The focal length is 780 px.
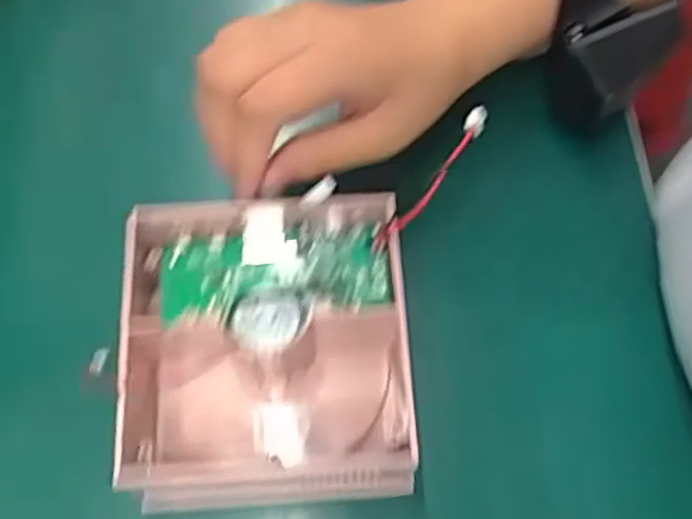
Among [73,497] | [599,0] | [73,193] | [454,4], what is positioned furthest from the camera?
[73,497]

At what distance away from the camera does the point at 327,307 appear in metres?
0.29

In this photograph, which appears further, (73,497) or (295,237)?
(73,497)

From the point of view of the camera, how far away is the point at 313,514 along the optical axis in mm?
296

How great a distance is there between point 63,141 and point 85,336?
243 mm

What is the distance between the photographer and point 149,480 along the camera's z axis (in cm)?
25.2

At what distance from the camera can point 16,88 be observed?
0.74m

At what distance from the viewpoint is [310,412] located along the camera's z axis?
297mm

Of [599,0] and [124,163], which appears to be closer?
[599,0]

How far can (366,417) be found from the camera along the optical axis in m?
0.30

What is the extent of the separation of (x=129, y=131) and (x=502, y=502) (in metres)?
0.60

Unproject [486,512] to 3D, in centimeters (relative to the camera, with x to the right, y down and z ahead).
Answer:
(5.4, 9.8, 30.2)

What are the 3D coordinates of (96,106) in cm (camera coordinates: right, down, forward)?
(-23.9, -14.6, 74.7)

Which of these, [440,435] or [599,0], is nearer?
[440,435]

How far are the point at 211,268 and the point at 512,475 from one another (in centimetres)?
14.3

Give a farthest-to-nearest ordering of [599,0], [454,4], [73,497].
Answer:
[73,497]
[599,0]
[454,4]

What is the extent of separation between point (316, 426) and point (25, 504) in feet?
2.35

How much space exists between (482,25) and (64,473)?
767 mm

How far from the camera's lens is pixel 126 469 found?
0.829 ft

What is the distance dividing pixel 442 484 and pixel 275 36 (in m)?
0.18

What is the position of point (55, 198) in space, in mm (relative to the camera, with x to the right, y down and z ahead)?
(-296, -62, 792)

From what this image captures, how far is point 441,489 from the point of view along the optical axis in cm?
30.5

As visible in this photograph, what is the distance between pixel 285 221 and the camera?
0.30m
